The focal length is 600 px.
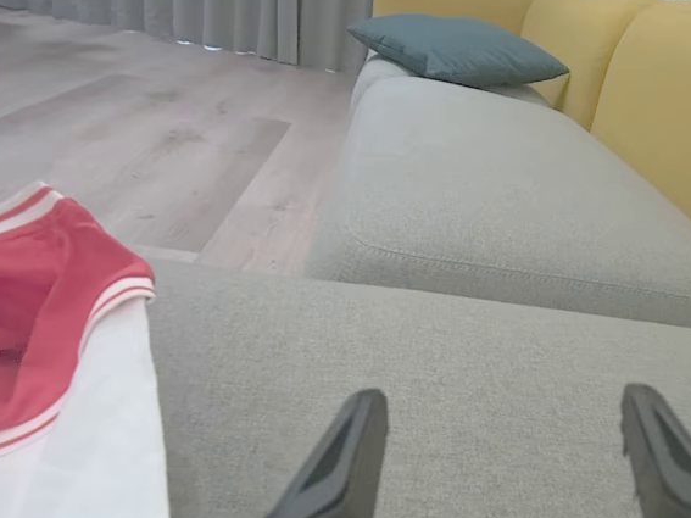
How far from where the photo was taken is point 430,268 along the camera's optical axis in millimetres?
632

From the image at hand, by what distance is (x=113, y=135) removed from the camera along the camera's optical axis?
2.006 meters

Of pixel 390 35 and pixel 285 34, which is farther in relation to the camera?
pixel 285 34

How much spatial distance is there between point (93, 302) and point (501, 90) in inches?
65.17

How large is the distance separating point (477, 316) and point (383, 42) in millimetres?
1514

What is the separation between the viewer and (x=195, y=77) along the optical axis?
2.971 metres

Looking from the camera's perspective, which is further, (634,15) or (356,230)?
(634,15)

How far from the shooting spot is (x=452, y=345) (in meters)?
0.385

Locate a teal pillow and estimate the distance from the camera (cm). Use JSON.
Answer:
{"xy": [452, 49], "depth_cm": 166.6}

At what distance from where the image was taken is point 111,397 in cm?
23.1

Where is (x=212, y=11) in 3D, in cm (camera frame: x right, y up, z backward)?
(-68.0, 133.0, -374.2)

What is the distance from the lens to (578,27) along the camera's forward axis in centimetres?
183.8

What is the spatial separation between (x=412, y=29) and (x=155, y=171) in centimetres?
79.6

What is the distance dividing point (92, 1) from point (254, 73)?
44.60 inches

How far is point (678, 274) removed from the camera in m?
0.646

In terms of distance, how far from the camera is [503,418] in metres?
0.309

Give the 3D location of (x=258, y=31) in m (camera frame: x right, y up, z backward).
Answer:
(-0.441, 1.250, -3.746)

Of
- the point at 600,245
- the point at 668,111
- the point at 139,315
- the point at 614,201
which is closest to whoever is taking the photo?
the point at 139,315
